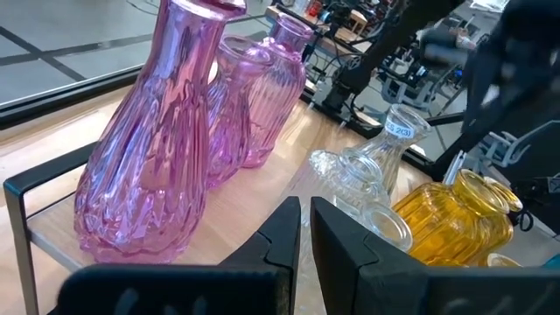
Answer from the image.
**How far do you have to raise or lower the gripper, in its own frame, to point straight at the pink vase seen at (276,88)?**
Up 0.031 meters.

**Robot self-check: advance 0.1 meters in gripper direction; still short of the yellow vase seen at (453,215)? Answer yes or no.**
No.

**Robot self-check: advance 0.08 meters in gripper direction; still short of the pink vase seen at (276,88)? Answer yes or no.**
Yes.

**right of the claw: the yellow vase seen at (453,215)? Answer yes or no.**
Yes.

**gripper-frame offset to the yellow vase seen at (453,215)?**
Right 0.105 meters, down 0.044 meters and forward 0.068 meters.

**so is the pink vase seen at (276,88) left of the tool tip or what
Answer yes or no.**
Yes.

